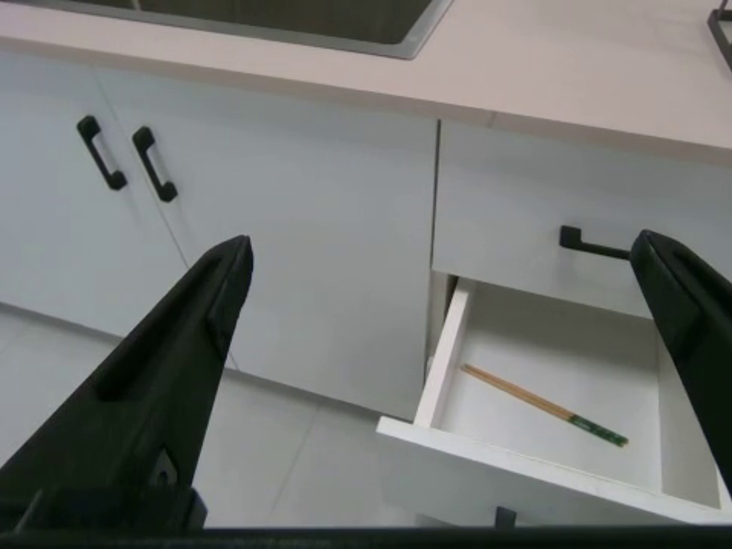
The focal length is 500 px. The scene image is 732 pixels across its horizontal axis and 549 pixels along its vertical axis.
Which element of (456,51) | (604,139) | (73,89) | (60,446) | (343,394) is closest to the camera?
(60,446)

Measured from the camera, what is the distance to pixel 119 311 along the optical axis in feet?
3.323

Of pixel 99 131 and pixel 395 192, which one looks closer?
pixel 395 192

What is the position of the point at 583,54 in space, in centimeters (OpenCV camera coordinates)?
(22.3, -22.6, 49.7)

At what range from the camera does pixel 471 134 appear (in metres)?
0.463

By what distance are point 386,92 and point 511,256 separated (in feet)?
0.758

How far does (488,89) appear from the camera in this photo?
45.0 cm

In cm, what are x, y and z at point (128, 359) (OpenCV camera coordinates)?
(-4.1, 1.5, 9.0)

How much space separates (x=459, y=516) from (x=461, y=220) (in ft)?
1.148

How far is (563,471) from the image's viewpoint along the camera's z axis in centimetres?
45.0

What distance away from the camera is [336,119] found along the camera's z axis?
50.7 cm

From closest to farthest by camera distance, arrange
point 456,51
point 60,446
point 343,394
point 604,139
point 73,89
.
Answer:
point 60,446 < point 604,139 < point 456,51 < point 73,89 < point 343,394

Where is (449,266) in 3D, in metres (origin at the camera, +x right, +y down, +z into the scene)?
(0.102, -0.010, 0.602)

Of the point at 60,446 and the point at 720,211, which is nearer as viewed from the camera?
the point at 60,446

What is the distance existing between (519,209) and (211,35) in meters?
0.375

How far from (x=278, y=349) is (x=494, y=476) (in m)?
0.508

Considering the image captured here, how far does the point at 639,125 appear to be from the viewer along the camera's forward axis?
1.306 feet

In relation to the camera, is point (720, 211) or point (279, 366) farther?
point (279, 366)

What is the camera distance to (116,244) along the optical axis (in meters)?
0.832

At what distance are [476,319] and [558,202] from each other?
1.033ft

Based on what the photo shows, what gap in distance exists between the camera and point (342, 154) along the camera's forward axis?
1.760 feet

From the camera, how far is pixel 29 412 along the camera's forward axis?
1.132 m

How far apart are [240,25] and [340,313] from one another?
39.1 cm
